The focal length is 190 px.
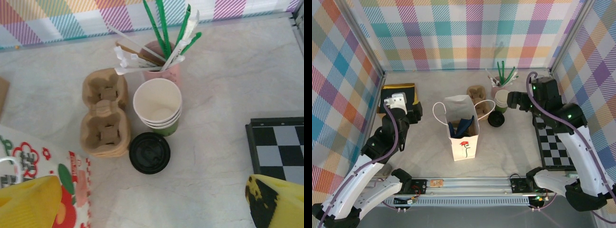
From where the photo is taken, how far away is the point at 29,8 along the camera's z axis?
1.875 ft

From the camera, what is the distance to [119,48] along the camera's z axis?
0.336 meters

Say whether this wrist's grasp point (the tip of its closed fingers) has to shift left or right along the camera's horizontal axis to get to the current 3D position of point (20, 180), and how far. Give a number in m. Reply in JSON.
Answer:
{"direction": "left", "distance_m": 0.162}

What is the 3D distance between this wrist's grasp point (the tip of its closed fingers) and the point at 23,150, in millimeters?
234

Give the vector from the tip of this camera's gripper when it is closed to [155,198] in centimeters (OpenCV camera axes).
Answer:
(1.0, 14.7, 31.2)

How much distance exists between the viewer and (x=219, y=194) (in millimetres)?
387

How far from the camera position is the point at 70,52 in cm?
63.1

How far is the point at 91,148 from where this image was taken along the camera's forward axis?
0.395 metres

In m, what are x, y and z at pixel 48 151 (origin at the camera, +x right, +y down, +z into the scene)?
(-0.166, 0.061, 0.305)

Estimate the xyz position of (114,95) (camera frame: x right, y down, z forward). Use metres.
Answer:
(-0.091, -0.047, 0.479)

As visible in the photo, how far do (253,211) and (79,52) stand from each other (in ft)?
2.159

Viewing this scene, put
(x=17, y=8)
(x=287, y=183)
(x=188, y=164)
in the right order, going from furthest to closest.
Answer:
(x=17, y=8), (x=188, y=164), (x=287, y=183)

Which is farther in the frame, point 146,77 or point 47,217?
point 146,77

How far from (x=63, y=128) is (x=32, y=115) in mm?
123

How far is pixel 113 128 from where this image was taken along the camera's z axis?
0.442 metres

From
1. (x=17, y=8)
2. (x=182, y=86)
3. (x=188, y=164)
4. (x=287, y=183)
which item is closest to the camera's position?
(x=287, y=183)

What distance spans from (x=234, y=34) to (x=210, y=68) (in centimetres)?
14.2

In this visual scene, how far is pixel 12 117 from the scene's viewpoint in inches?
22.15

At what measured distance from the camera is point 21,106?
22.55 inches

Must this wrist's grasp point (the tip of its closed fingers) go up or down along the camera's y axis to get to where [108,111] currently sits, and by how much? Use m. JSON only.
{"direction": "up", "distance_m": 0.042}

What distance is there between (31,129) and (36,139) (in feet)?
0.968

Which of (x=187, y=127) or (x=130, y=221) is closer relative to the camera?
(x=130, y=221)

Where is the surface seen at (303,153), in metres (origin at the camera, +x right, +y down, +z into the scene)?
(0.294, 0.075, 0.354)

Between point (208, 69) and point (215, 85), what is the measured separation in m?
0.053

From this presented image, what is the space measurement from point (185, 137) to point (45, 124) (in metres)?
0.392

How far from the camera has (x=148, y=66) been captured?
40.1 cm

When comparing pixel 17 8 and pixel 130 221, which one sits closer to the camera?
pixel 130 221
